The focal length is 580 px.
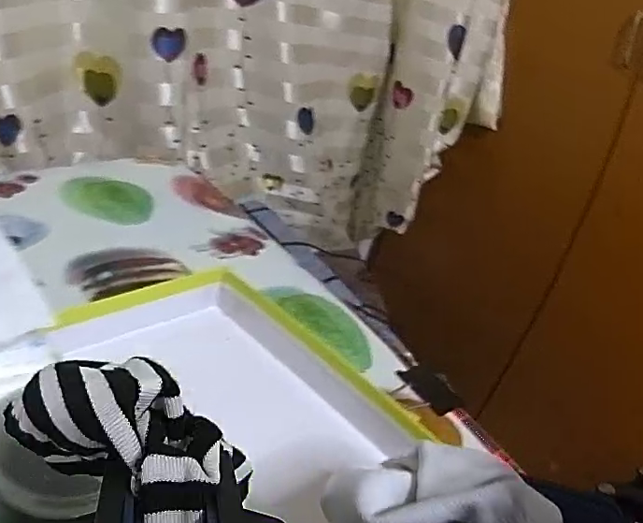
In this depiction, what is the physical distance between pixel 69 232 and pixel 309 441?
0.28 meters

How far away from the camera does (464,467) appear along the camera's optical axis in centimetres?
16.6

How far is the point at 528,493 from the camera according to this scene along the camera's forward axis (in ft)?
0.54

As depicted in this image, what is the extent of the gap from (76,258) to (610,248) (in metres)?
0.84

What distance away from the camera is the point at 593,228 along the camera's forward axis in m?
0.92

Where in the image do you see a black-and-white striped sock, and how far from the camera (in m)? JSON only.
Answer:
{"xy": [113, 412], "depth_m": 0.116}

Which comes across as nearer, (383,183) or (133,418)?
(133,418)

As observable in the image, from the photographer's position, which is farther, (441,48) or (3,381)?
(441,48)

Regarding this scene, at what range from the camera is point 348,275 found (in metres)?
0.94

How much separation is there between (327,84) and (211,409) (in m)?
0.71

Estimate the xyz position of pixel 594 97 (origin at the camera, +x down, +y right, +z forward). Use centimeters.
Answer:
(-27.9, 48.2, 88.3)

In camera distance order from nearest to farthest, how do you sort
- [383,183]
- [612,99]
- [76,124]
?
[76,124] < [612,99] < [383,183]

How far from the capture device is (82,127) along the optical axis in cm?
69.4

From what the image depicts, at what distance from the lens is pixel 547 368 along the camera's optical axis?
1.02 metres

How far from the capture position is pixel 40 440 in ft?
0.43

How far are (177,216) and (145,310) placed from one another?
0.18 metres

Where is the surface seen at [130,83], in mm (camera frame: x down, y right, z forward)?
(-235, -235, 693)

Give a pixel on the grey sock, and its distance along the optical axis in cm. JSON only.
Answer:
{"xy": [435, 507], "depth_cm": 15.2}

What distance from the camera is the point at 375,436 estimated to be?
351mm
